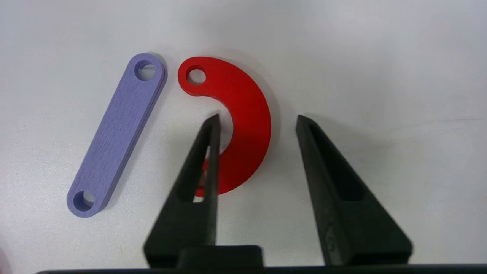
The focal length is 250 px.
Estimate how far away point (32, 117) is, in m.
0.131
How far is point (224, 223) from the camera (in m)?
0.130
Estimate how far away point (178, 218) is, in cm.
7.3
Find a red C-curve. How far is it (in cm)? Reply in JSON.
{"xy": [229, 86], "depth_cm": 12.2}
